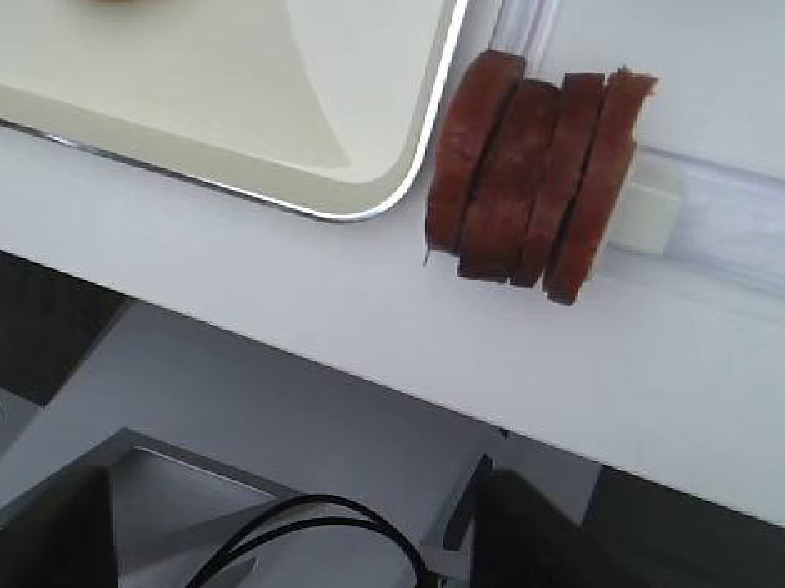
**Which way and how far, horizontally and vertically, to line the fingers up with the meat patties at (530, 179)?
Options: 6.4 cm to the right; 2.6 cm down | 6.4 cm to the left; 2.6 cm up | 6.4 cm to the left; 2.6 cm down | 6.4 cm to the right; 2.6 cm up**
6.4 cm to the right; 2.6 cm up

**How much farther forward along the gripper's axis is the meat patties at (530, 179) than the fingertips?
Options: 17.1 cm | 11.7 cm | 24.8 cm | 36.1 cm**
11.7 cm

